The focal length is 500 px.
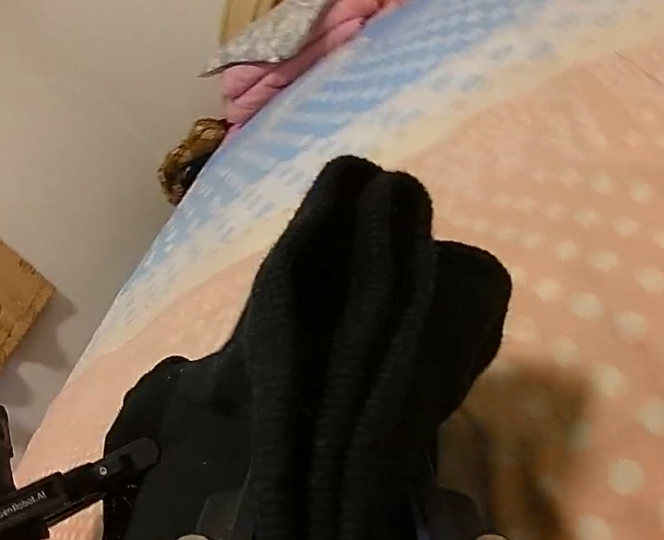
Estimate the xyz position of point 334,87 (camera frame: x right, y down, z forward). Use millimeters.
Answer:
(5, -324, 852)

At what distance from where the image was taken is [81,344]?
1694 mm

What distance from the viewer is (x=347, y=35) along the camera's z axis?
1286 millimetres

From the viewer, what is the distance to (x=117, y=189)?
6.784 feet

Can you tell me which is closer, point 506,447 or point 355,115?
point 506,447

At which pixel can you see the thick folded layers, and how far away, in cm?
(371, 328), 9.6 cm

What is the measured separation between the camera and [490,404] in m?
0.169

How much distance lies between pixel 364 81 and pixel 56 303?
1479mm

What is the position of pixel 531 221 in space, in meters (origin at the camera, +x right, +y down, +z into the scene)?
(0.094, -0.024, 0.224)

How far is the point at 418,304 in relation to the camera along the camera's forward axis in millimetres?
101

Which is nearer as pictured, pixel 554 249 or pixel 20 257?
pixel 554 249

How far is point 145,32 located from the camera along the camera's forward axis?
1886 mm

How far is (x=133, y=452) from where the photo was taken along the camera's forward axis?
0.273m

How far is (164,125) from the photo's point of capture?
85.67 inches

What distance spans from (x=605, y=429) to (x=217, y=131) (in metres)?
1.890

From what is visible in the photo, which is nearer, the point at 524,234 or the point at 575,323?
the point at 575,323

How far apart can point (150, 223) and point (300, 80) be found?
1148 millimetres

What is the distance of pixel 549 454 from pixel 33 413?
1774 mm
